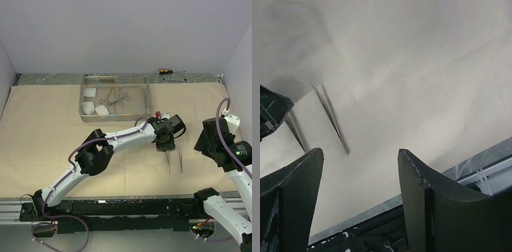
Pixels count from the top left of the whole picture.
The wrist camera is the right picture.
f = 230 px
- What direction, left or right, puts the gripper in line with the tweezers at [331, 113]?
- left
- How far ahead of the fingertips, along the gripper's axis, is the tweezers at [331, 113]?
- approximately 148 mm
